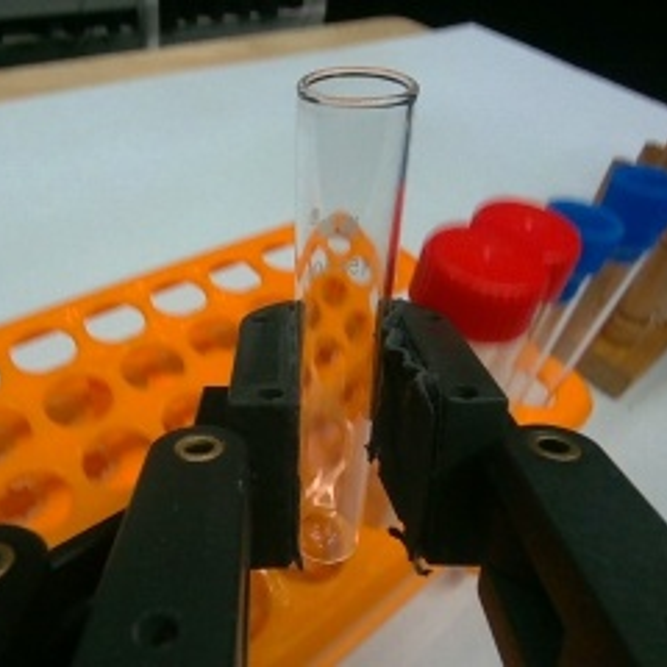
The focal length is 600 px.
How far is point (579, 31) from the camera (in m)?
1.00
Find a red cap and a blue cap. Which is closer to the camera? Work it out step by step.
Red cap: at (476, 284), depth ≈ 8.2 cm
Blue cap: at (646, 193), depth ≈ 13.2 cm
Depths: 8.2 < 13.2
Answer: red cap
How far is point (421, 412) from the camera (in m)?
0.07
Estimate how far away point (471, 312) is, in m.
0.08
